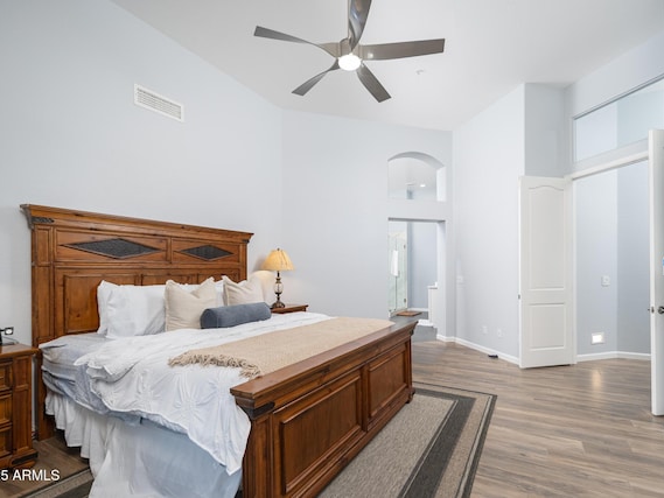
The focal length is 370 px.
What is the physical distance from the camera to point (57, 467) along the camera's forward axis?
7.48 ft

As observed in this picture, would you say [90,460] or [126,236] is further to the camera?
[126,236]

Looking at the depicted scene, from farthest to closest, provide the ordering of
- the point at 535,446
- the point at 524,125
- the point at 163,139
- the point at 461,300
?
the point at 461,300, the point at 524,125, the point at 163,139, the point at 535,446

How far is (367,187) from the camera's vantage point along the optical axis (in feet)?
18.1

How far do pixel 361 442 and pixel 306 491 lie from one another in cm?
63

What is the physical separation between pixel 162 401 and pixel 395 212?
4454mm

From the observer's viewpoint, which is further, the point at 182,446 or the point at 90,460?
the point at 90,460

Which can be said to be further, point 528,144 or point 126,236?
point 528,144

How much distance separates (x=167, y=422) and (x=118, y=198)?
217 centimetres

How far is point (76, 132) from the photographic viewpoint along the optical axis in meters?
2.91

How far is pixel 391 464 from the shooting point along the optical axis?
2.22 meters

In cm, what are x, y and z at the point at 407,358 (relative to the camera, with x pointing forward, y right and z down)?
(322, 68, 97)

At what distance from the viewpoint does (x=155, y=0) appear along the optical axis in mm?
3101

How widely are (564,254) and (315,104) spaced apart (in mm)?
3733

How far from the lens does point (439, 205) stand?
5.86 m

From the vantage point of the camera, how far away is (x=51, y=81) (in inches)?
110

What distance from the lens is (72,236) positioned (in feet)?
9.22

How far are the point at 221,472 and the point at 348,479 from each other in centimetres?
80

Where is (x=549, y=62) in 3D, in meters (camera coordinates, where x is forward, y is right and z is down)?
(3.88, 2.36, -2.03)

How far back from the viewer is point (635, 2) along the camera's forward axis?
9.70 ft

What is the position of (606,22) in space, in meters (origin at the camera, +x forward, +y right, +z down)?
(3.21, 2.49, -2.05)

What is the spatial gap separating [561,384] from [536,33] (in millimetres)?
3471

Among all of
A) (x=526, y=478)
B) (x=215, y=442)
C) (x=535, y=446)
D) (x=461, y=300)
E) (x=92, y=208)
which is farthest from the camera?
(x=461, y=300)
